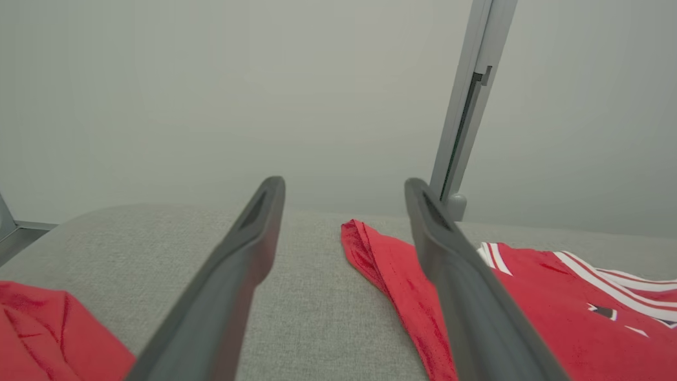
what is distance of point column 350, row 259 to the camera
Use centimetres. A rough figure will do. 31
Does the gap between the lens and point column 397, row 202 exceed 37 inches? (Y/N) N
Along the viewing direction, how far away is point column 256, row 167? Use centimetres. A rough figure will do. 65
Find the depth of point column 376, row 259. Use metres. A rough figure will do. 0.29
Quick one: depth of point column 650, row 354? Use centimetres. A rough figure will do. 20
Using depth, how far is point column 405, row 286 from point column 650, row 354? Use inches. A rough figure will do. 7
